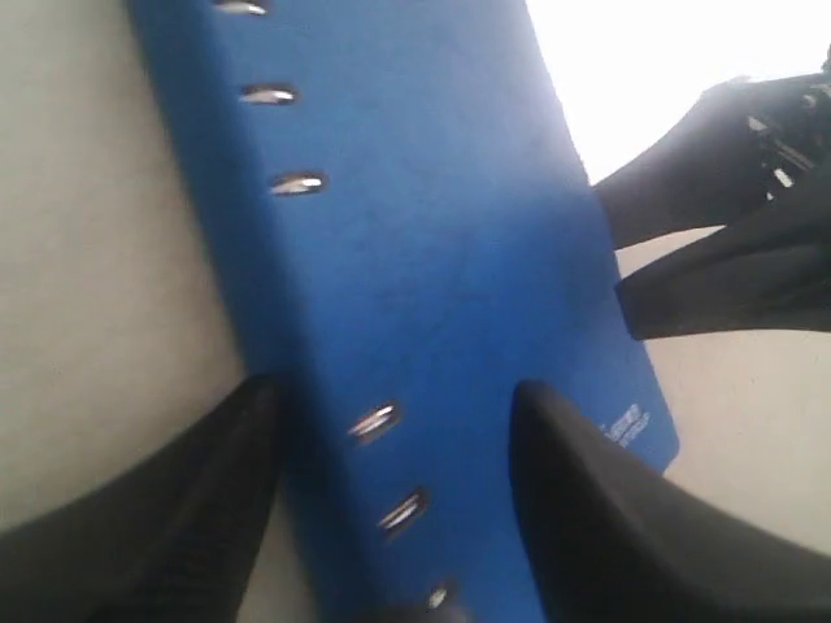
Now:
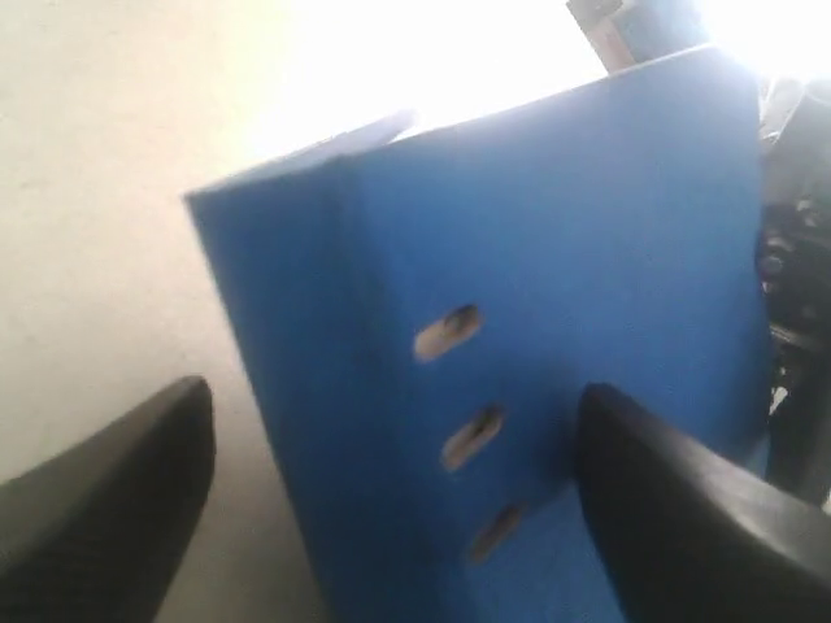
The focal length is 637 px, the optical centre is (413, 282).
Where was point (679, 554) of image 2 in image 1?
on the gripper
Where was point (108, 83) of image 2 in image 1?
out of view
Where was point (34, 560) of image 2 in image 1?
on the gripper
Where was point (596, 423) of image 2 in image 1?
on the gripper
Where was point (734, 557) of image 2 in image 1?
on the gripper
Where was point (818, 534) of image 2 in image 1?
on the gripper
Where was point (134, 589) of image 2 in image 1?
on the gripper
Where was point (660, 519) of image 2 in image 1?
on the gripper
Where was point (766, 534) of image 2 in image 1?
on the gripper
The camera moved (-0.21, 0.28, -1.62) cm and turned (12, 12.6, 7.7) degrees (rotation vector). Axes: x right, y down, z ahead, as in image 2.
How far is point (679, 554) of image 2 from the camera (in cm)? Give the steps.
Same point in image 1: it moves with the camera, so can't triangulate
Depth ≈ 8.5 cm
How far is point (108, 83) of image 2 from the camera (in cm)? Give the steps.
Same point in image 1: out of view, so can't triangulate
Depth ≈ 19.9 cm
